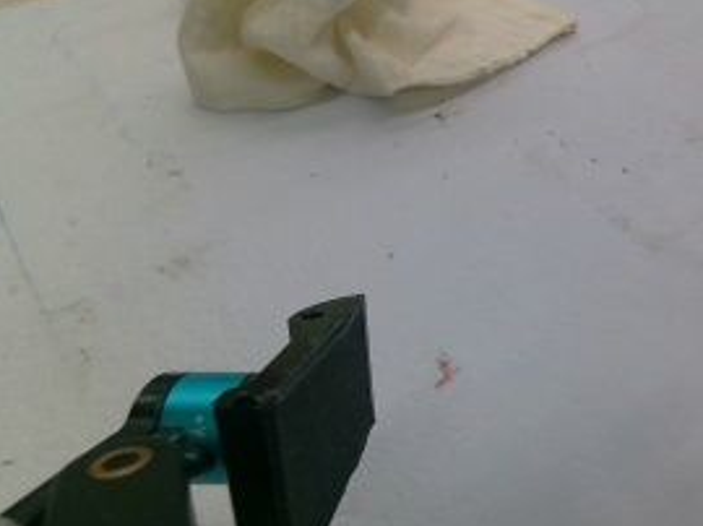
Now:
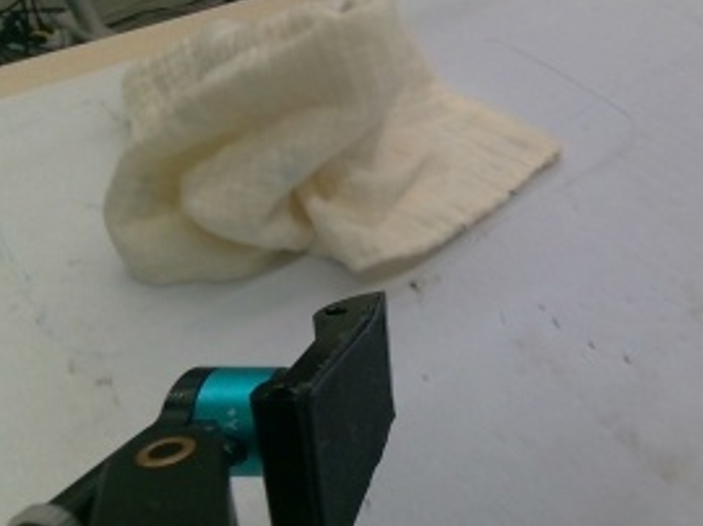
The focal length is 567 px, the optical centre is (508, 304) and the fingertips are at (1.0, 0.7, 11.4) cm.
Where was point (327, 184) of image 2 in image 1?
[365, 23]
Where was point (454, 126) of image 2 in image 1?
[480, 5]
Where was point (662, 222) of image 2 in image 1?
[667, 77]
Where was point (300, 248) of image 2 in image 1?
[342, 84]
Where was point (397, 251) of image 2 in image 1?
[424, 78]
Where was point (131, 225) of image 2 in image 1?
[199, 53]
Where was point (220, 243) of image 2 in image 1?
[272, 68]
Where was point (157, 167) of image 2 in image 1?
[222, 2]
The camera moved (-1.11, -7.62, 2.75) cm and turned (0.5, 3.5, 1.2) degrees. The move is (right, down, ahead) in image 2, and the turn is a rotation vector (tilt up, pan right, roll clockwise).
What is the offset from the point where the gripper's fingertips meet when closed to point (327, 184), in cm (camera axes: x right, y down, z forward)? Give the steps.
Match in image 1: (365, 23)
Lens distortion: small
With the camera's turn undone = (365, 23) rotated by (-0.5, -3.5, -1.2) degrees = (322, 28)
Shift in y = 28 - 184 = -156 px
Pixels from centre = 28 - 304 = -276 px
Depth = (focal length * move down - pixels from centre * move ahead) / shift = (567 * (-7.62) - (-276) * 2.75) / (-156) = (-4320.54 - (-759)) / (-156) = -3561.54 / (-156) = 22.8 cm
Right of the camera = (x - centre x) * depth / focal length = (327 - 508) * 22.8 / 567 = -7.3 cm
Down from the camera = (y - centre y) * depth / focal length = (184 - 304) * 22.8 / 567 = -4.8 cm
Offset = (right, down, depth) - fingertips = (-7.3, -4.8, 22.8) - (1.0, 0.7, 11.4) = (-8.3, -5.5, 11.4) cm
Would closing now pinch that exact spot? no
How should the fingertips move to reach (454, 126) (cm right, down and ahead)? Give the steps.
Match in image 1: (480, 5)
Lens distortion: small
With the camera's turn undone = (480, 5) rotated by (-0.5, -3.5, -1.2) degrees = (439, 11)
Shift in y = 11 - 126 = -115 px
Pixels from centre = 11 - 304 = -293 px
Depth = (focal length * move down - pixels from centre * move ahead) / shift = (567 * (-7.62) - (-293) * 2.75) / (-115) = (-4320.54 - (-805.75)) / (-115) = -3514.79 / (-115) = 30.6 cm
Right of the camera = (x - centre x) * depth / focal length = (454 - 508) * 30.6 / 567 = -2.9 cm
Down from the camera = (y - centre y) * depth / focal length = (126 - 304) * 30.6 / 567 = -9.6 cm
Offset = (right, down, depth) - fingertips = (-2.9, -9.6, 30.6) - (1.0, 0.7, 11.4) = (-3.9, -10.3, 19.2) cm
Would closing now pinch that exact spot? no
